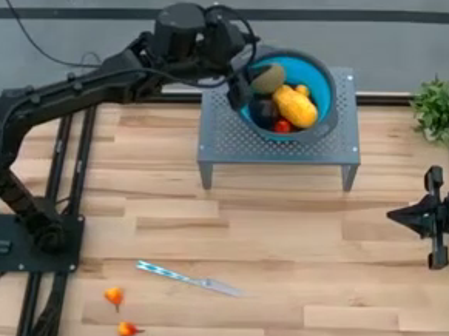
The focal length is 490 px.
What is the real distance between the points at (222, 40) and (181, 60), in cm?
7.4
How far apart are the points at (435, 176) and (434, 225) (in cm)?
8.7
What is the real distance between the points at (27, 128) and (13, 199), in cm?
17.6
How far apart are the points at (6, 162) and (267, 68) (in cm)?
45.0
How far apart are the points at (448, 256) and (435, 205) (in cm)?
9.1
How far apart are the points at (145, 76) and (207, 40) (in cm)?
12.7
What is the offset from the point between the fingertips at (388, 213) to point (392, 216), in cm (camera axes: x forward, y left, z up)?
-0.8, -0.6, -0.5
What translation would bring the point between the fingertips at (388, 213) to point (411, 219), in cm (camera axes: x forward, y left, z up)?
-1.7, -3.7, -0.9
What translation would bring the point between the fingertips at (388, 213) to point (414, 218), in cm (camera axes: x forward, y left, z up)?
-1.7, -4.2, -0.7
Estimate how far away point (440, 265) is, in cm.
82.6
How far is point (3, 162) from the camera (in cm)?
69.0
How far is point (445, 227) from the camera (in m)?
0.854
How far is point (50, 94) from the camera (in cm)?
70.0
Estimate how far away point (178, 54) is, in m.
0.757
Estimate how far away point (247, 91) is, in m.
0.821
